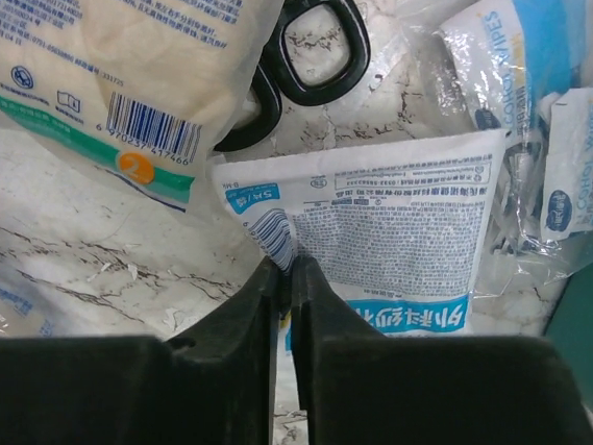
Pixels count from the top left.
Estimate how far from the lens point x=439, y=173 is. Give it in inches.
4.9 in.
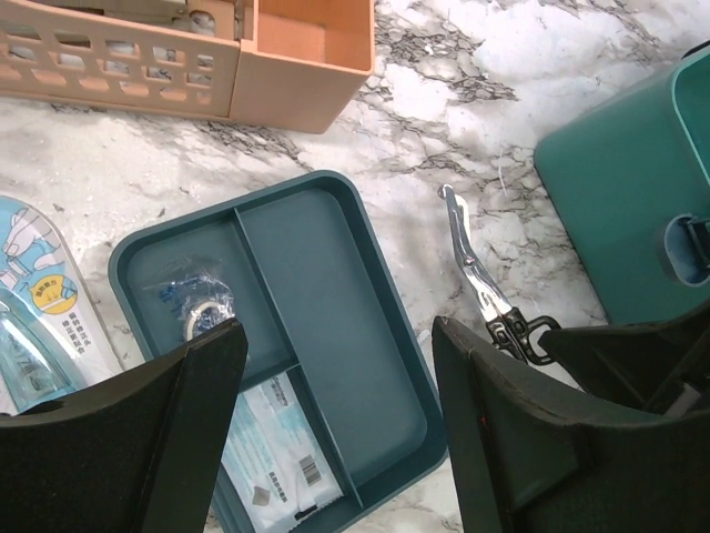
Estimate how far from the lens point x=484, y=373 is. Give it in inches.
3.7 in.
